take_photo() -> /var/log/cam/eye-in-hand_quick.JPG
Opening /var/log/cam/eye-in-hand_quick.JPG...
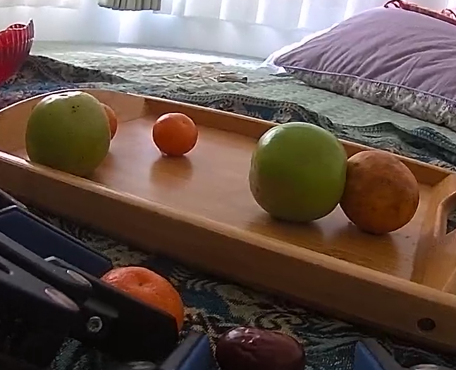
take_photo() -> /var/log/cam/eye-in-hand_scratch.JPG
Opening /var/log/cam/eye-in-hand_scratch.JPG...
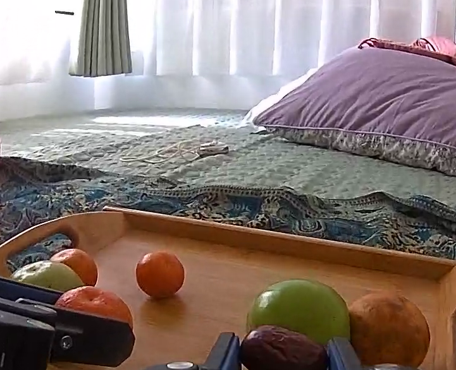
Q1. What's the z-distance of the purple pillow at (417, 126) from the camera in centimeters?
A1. 87.8 cm

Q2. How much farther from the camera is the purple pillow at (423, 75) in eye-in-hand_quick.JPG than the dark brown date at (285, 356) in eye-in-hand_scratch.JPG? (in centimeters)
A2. 77.1 cm

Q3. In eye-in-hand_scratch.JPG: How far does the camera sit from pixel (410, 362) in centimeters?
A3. 22.4 cm

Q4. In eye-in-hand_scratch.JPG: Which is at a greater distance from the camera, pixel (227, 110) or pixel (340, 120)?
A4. Pixel (227, 110)

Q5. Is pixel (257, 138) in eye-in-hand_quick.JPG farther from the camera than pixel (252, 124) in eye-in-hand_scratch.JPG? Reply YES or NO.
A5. NO

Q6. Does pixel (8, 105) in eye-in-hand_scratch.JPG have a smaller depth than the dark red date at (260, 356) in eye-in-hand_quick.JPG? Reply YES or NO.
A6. NO

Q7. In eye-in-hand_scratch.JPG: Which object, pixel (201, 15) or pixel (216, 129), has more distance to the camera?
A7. Pixel (201, 15)

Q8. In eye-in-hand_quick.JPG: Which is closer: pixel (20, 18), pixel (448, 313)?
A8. Pixel (448, 313)

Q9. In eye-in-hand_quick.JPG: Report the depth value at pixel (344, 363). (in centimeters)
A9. 16.8 cm

